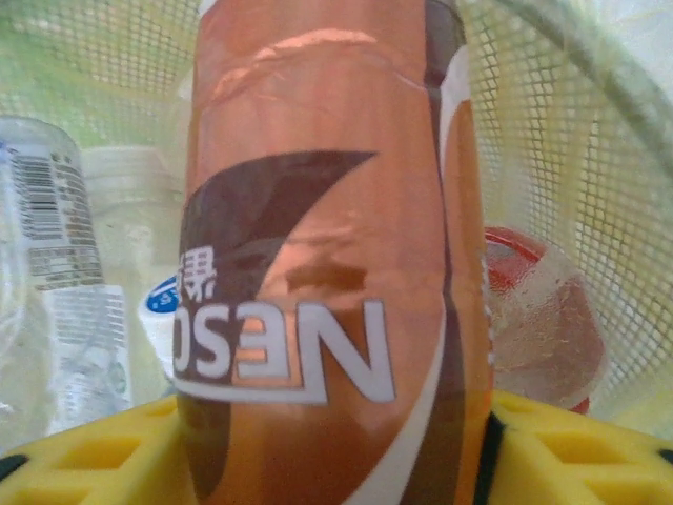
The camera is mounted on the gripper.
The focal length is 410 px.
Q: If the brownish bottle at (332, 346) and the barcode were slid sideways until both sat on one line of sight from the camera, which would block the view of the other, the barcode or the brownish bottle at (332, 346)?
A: the brownish bottle
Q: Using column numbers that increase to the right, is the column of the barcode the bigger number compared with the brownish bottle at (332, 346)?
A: no
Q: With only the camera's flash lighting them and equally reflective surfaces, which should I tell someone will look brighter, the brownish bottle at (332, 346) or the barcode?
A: the brownish bottle
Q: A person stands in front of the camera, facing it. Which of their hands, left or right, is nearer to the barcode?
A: right
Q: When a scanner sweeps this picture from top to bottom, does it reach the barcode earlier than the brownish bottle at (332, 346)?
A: yes
